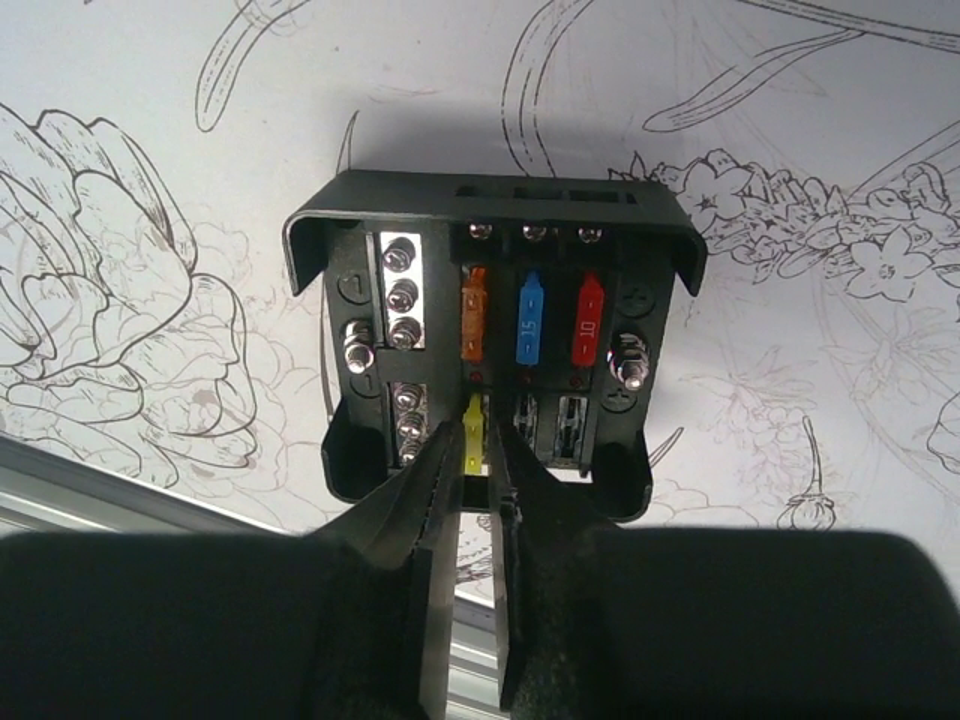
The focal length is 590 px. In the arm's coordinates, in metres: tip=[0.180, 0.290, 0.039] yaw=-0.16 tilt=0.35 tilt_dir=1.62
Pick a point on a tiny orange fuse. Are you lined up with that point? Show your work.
Tiny orange fuse: at (474, 288)
Going straight down, the gripper lands at: (464, 425)
Gap right in the image ≈ 0.003 m
Gap up in the image ≈ 0.038 m
Image right, in the arm's axes = (cos(yaw), sin(yaw)) = (cos(-0.16), sin(-0.16)) = (0.987, -0.159)
Image up, in the arm's axes = (-sin(yaw), cos(yaw)) = (0.159, 0.987)
Move = gap right × image right + gap up × image up = 0.003 × (0.987, -0.159) + 0.038 × (0.159, 0.987) = (0.009, 0.037) m
Goal = tip + move = (0.180, 0.290) + (0.009, 0.037) = (0.189, 0.327) m
Distance to move = √(0.009² + 0.037²) = 0.038 m
Lined up (within 0.02 m)? 0.038 ≥ 0.02, so no
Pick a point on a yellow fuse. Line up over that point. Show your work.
Yellow fuse: at (474, 411)
Going straight down, the gripper lands at: (464, 425)
Gap right in the image ≈ 0.002 m
Gap up in the image ≈ 0.003 m
Image right, in the arm's axes = (cos(yaw), sin(yaw)) = (cos(-0.16), sin(-0.16)) = (0.987, -0.159)
Image up, in the arm's axes = (-sin(yaw), cos(yaw)) = (0.159, 0.987)
Move = gap right × image right + gap up × image up = 0.002 × (0.987, -0.159) + 0.003 × (0.159, 0.987) = (0.002, 0.003) m
Goal = tip + move = (0.180, 0.290) + (0.002, 0.003) = (0.182, 0.293) m
Distance to move = √(0.002² + 0.003²) = 0.004 m
Already lined up (within 0.02 m)? 0.004 < 0.02, so yes
